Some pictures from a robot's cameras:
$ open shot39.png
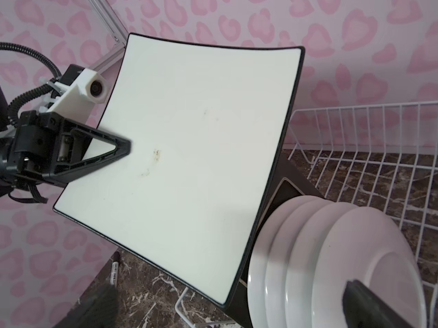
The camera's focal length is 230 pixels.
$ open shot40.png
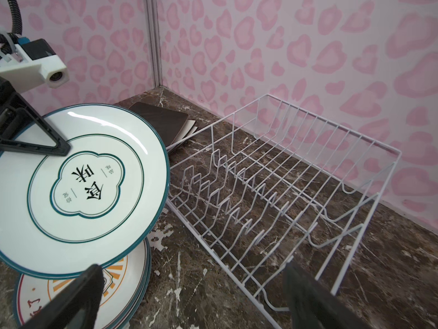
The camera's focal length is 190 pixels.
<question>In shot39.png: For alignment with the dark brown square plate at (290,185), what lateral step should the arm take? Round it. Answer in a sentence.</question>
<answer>I need to move sideways to line up with the dark brown square plate at (290,185), and the move is 9 cm right.</answer>
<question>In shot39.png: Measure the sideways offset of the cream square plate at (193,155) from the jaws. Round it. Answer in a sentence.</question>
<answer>Measured sideways from the fingers, the position of the cream square plate at (193,155) is 3 cm left.</answer>
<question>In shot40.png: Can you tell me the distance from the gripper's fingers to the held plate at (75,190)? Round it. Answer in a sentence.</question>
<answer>The held plate at (75,190) is located 19 cm from the end effector's fingertips.</answer>
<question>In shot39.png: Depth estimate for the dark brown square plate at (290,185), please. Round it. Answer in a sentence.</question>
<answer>The distance from the camera to the dark brown square plate at (290,185) is 32 cm.</answer>
